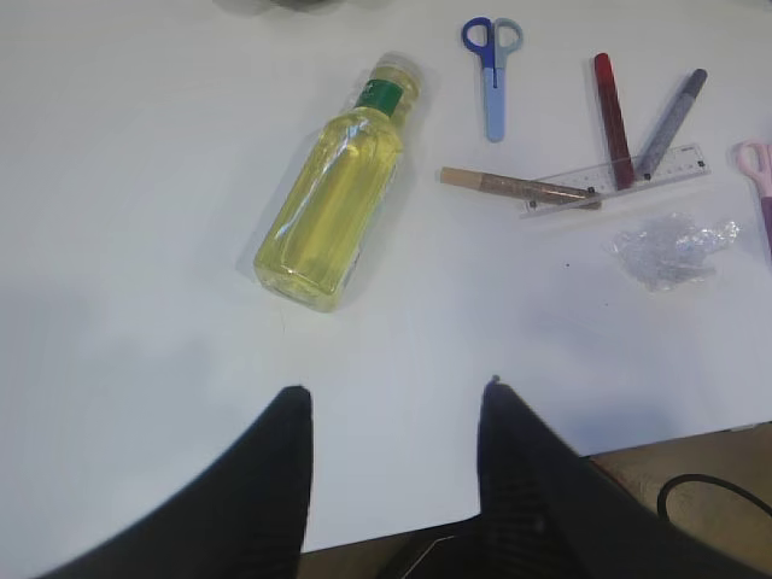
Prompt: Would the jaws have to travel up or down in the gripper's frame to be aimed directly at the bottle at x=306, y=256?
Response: down

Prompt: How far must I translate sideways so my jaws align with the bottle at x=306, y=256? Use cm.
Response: 5.6 cm left

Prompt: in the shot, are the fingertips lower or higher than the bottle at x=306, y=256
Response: lower

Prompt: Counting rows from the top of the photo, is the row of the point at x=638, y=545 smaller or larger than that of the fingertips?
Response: larger

